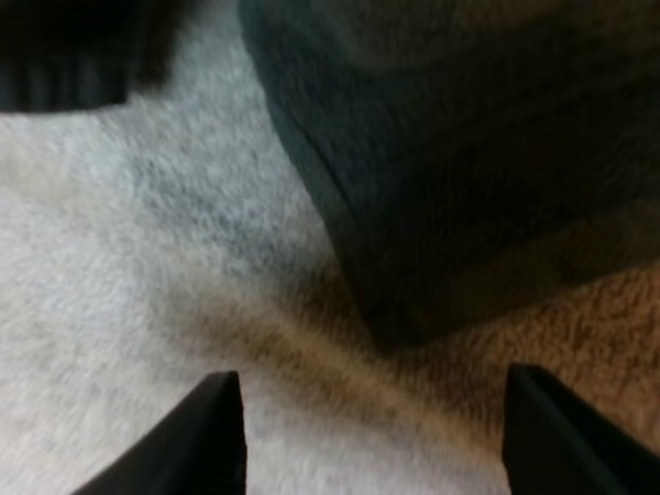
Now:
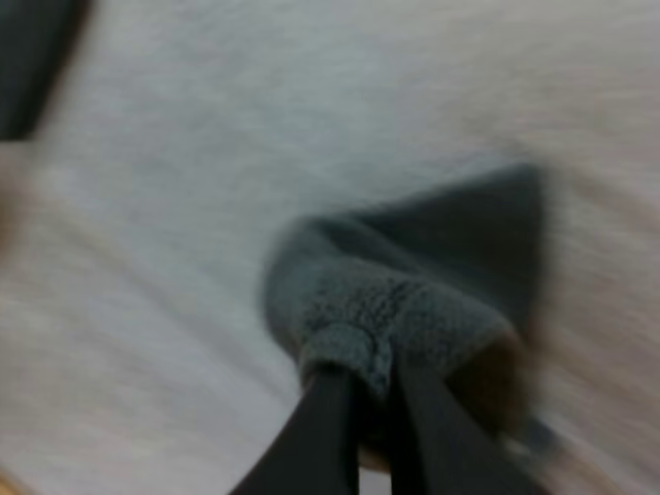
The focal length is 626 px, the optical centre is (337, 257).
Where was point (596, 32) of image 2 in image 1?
out of view
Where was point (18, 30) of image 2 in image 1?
out of view
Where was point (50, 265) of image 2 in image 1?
out of view
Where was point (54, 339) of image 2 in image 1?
out of view
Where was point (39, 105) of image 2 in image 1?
out of view
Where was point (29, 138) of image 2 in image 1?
out of view
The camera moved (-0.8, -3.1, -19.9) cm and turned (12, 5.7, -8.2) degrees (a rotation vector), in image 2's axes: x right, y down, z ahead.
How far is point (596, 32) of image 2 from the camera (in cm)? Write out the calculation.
Same point in image 1: out of view, so can't triangulate
Depth by eye ≈ 36.8 cm
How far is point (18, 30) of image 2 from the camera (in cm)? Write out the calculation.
Same point in image 1: out of view, so can't triangulate
Depth by eye ≈ 34.1 cm
